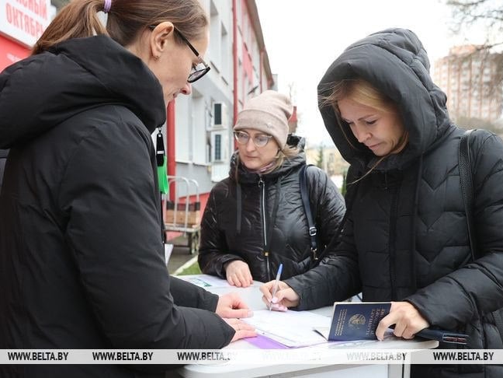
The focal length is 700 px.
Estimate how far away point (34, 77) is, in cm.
117.7
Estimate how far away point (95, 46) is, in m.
1.207
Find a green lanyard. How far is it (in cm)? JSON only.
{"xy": [161, 163], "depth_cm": 163.6}
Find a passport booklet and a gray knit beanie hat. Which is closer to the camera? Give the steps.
Passport booklet: at (355, 320), depth ~ 140.3 cm
Gray knit beanie hat: at (267, 115), depth ~ 239.1 cm
Compare the depths: 140.3 < 239.1
Closer: passport booklet
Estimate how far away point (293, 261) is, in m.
2.277
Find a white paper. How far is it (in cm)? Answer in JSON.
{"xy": [289, 327], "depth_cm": 154.6}
